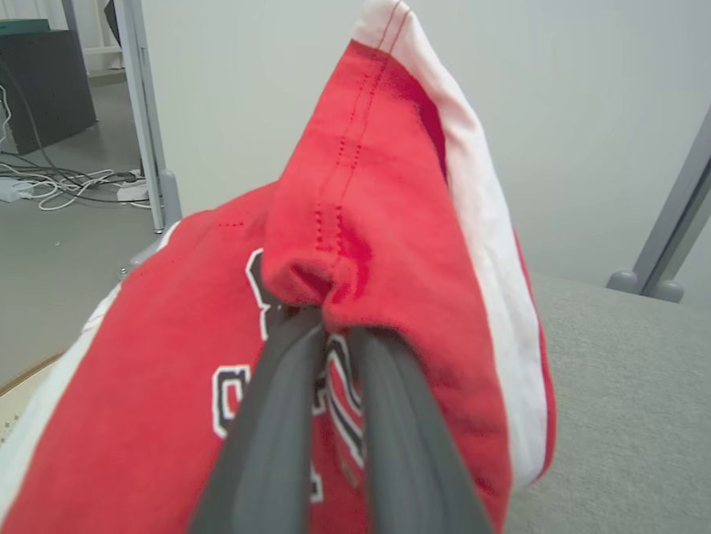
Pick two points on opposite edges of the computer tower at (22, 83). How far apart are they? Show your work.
Physical size ~ 46.0 cm
Edges: (12, 35), (36, 148)
Size in pixels = sqrt((36 - 12)**2 + (148 - 35)**2) = 116 px
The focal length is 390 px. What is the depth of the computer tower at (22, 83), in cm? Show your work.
Depth = focal length * physical size / size in pixels = 390 * 46.0 / 116 = 154.7 cm
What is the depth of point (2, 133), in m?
1.584
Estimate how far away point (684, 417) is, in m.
0.248
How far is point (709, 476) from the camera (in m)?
0.213
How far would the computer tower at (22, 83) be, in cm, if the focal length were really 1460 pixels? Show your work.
Depth = focal length * physical size / size in pixels = 1460 * 46.0 / 116 = 579.0 cm
